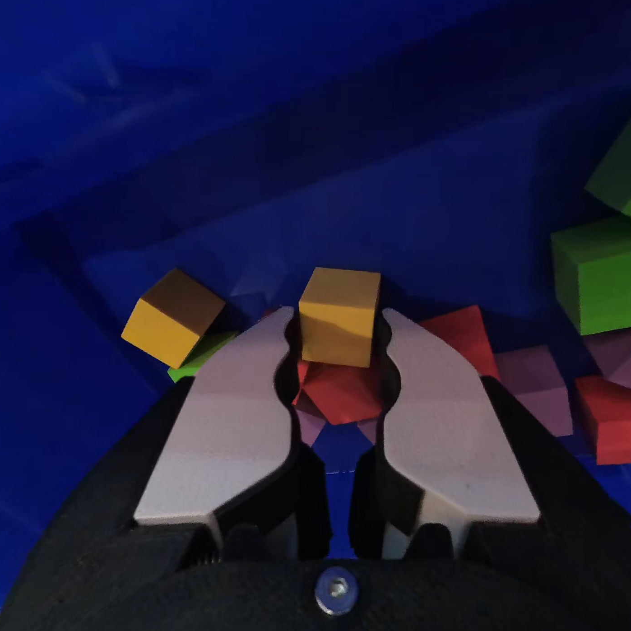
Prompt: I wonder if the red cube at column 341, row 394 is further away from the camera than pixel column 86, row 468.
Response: nope

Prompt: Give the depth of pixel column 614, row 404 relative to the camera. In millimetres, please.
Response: 125 mm

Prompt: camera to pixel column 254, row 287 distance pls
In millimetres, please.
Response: 155 mm

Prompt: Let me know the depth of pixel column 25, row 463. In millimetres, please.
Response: 152 mm

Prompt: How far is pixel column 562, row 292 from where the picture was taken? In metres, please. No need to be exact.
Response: 0.11 m

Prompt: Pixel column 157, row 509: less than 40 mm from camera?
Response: nope

